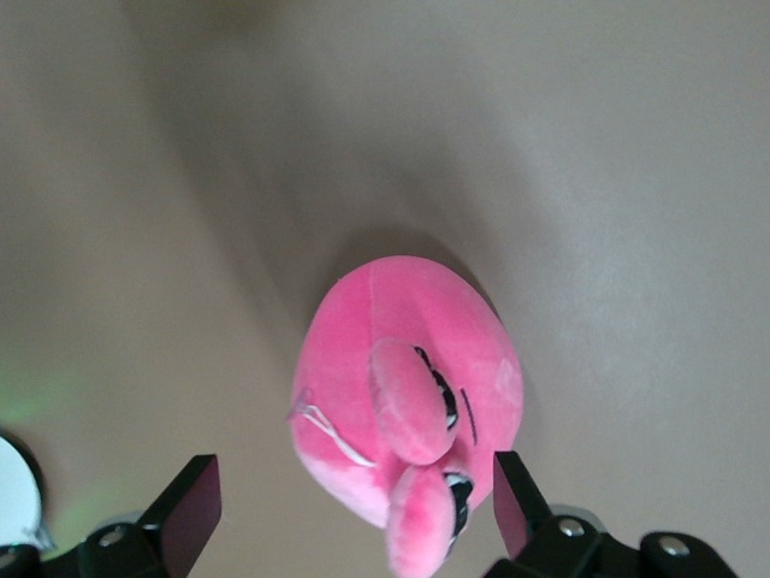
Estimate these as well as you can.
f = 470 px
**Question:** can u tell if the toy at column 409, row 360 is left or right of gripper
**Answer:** right

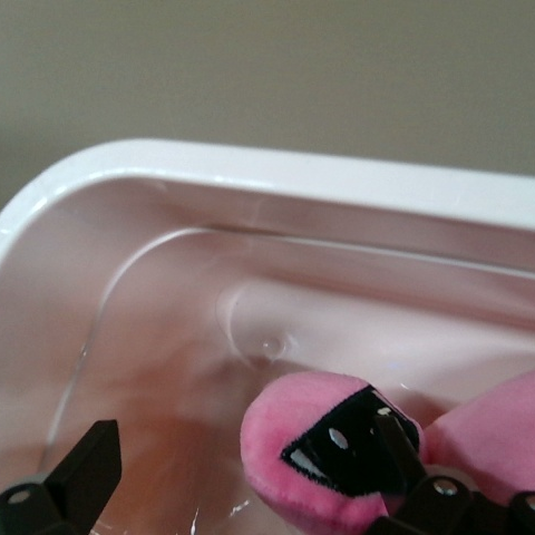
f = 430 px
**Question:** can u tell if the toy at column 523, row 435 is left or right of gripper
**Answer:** right

